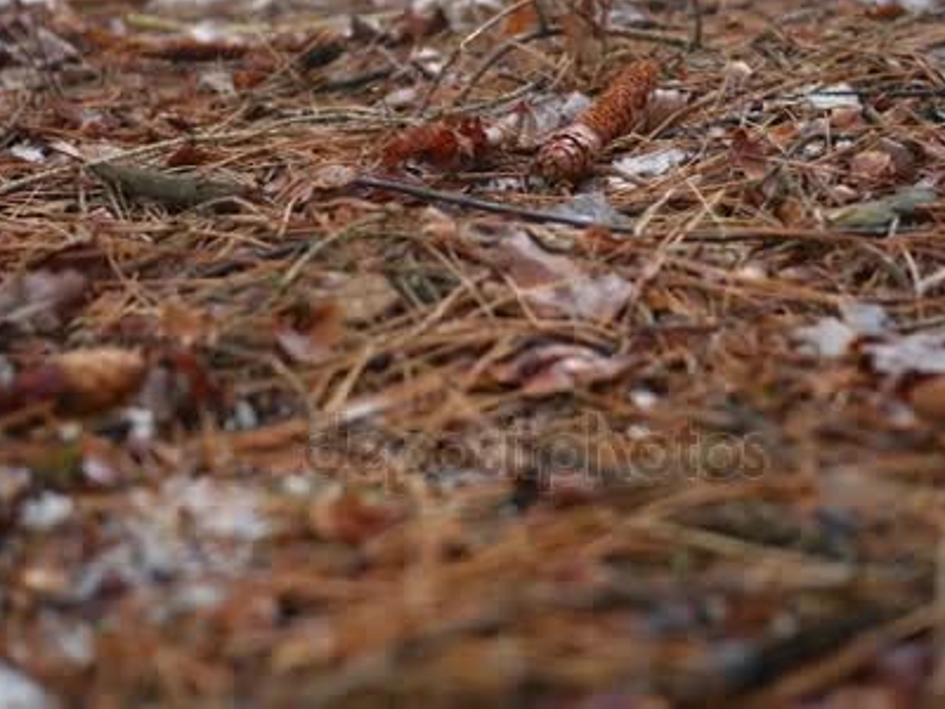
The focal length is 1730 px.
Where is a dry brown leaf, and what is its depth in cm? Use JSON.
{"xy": [558, 282], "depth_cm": 59.7}
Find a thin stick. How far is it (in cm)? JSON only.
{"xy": [594, 223], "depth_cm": 63.9}
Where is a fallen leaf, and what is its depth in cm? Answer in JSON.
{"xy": [12, 310], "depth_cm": 57.7}
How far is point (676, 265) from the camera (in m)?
0.615
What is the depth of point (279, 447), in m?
0.525
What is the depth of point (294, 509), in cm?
49.5
